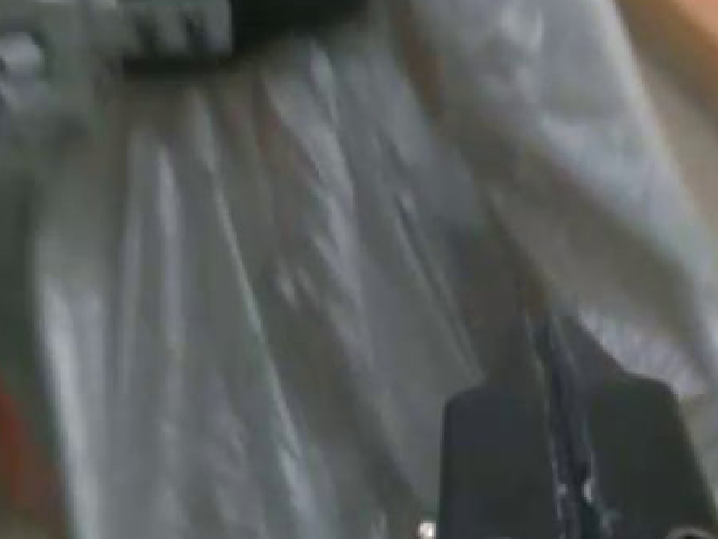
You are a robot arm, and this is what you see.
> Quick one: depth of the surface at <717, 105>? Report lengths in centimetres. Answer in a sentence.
Looking through the camera, the surface at <717, 105> is about 34.7cm away.
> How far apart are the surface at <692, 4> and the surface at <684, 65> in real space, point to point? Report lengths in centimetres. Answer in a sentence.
Between the surface at <692, 4> and the surface at <684, 65>, the distance is 2.2cm.
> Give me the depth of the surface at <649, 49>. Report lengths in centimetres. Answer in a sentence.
The surface at <649, 49> appears at a camera distance of 37.6cm.
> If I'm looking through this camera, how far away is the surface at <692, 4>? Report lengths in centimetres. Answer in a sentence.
The range from the camera to the surface at <692, 4> is 35.0cm.
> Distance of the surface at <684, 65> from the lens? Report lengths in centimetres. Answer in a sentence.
From the lens, the surface at <684, 65> is about 36.0cm away.
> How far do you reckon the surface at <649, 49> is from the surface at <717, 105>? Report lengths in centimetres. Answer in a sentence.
The vector from the surface at <649, 49> to the surface at <717, 105> has a length of 4.4cm.
